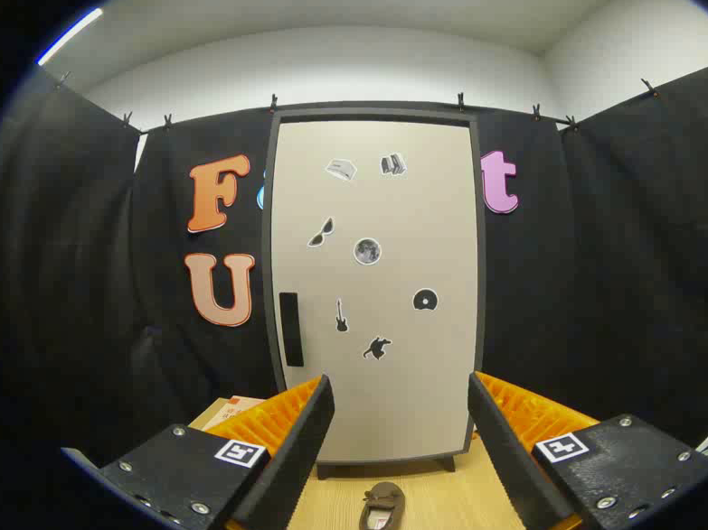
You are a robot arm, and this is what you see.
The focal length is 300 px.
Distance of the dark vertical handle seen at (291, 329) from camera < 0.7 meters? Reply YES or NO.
YES

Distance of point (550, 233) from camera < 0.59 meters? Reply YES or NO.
NO

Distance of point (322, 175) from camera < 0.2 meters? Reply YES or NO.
NO

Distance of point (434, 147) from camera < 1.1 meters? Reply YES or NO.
YES

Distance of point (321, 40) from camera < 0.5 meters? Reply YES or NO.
NO

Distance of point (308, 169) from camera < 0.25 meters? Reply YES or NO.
NO

